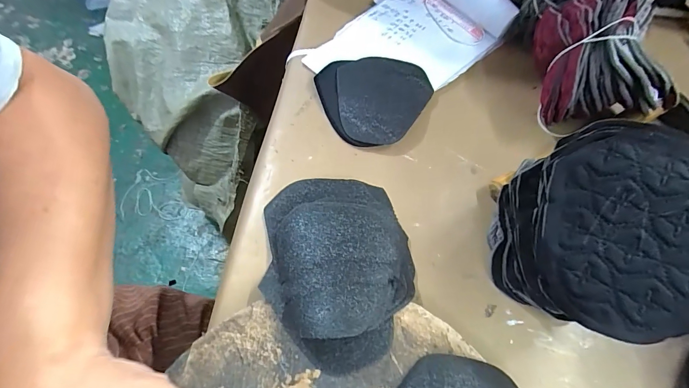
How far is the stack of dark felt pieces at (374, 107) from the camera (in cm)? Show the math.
Edge pixels: (317, 91), (434, 91)
Actual size ≈ 12.0 cm
Size in the image = 434 - 317 = 117 px
Focal length ≈ 360 px
Distance = focal length × actual size / size in the image = 360 × 12.0 / 117 = 36.9 cm
